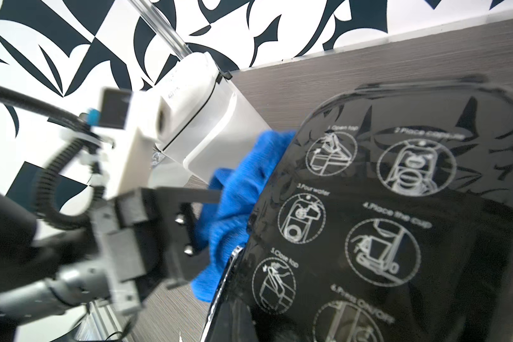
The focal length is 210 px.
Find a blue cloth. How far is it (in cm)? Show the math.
Position in the image: (222, 222)
Endpoints: (193, 291), (263, 133)
Size in the image = √((263 − 193)² + (291 − 133)²) = 173 px
Physical size ≈ 12.1 cm
Depth = focal length × physical size / size in the image = 210 × 12.1 / 173 = 14.7 cm
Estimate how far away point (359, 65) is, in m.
0.383
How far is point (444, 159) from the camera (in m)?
0.079
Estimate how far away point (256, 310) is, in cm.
8.8
